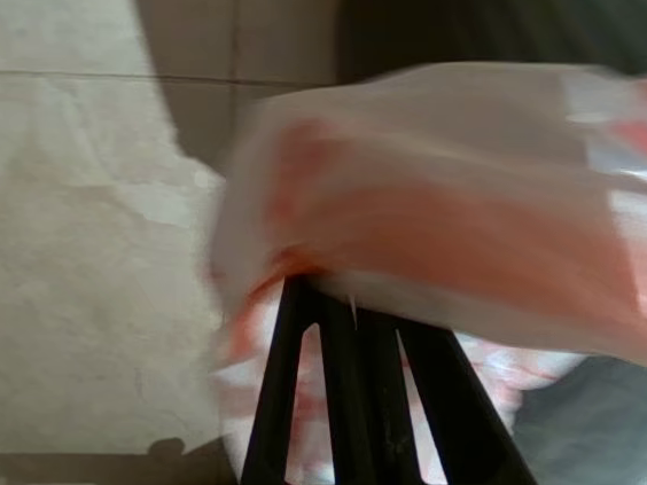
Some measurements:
The point at (153, 290) nearer to the lens than the point at (96, 428)? Format: JSON
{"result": true}
Check whether the distance from the camera to the point at (18, 259) is below 40 inches. Format: JSON
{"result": true}
Distance of the point at (280, 17) from camera < 38 inches? Format: JSON
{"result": true}
If I'm looking through this camera, how far away is the point at (255, 16) (inches)? Format: JSON
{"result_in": 15.8}
Depth of the point at (71, 384) from the viewer (inches)? Format: JSON
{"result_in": 23.0}
Please verify whether the lens is less than 20 inches from the point at (91, 25). Format: JSON
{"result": true}
Q: distance between the point at (71, 384) and the point at (91, 25) (inches)? Format: JSON
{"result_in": 12.1}
